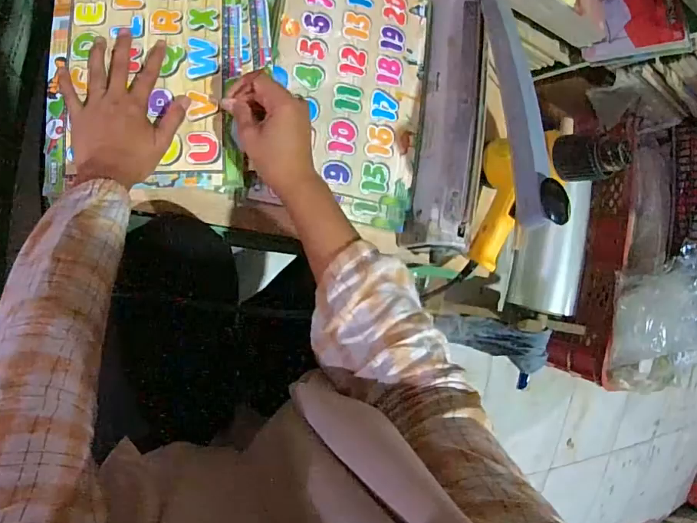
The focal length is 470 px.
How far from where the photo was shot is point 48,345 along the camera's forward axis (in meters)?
0.232

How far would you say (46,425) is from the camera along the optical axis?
20.0 centimetres

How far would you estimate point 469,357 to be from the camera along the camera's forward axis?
1.141m

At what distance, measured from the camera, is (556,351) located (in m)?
0.993

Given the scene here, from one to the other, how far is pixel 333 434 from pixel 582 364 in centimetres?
86.1

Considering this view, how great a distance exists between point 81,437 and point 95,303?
0.326 ft

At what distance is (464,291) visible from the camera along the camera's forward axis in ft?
3.224

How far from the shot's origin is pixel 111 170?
0.371 meters

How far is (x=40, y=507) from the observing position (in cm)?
16.2

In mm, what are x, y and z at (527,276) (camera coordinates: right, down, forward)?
(345, 27, 859)

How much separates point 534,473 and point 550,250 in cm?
82.6

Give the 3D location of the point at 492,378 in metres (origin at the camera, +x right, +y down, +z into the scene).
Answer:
(0.383, 0.295, 1.161)

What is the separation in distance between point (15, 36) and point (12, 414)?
1.950 feet

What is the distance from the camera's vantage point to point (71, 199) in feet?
1.092

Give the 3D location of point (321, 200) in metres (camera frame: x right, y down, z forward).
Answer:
(-0.023, -0.054, 0.418)

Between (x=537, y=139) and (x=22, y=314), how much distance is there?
0.483 meters

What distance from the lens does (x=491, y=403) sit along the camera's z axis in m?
1.172

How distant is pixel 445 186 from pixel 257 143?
246 millimetres
